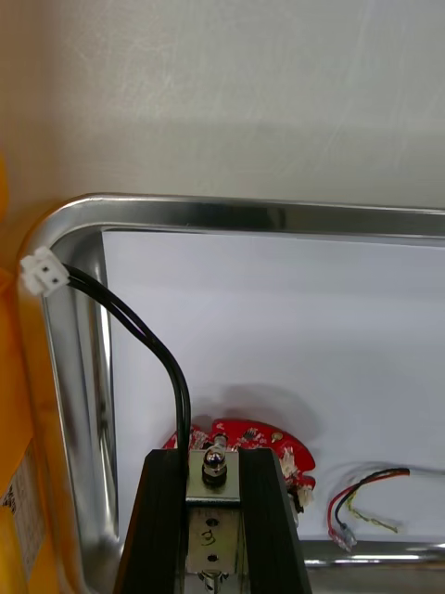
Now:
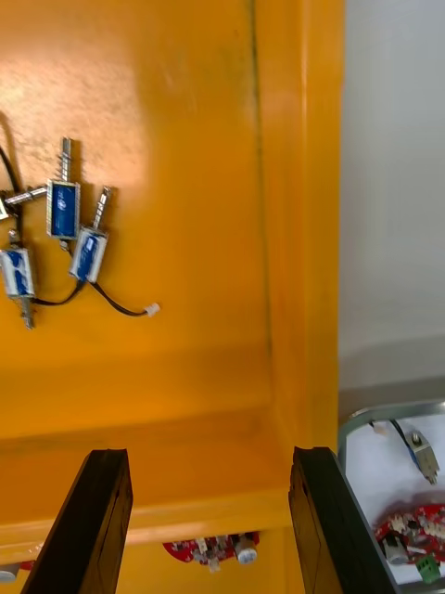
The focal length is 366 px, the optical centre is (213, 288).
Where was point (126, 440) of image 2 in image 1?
out of view
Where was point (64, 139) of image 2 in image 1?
out of view
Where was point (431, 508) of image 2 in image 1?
[234, 425]
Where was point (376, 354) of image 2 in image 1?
[153, 138]
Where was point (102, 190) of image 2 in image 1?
out of view
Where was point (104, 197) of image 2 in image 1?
out of view
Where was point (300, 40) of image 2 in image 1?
out of view
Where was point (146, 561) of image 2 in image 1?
out of view
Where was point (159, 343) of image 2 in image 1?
out of view
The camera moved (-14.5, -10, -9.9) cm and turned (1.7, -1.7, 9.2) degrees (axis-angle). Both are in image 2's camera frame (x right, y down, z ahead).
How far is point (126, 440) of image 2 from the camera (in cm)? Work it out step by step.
Same point in image 1: out of view, so can't triangulate
Depth ~ 24.6 cm
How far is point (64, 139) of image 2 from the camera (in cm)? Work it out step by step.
Same point in image 1: out of view, so can't triangulate
Depth ~ 18.9 cm
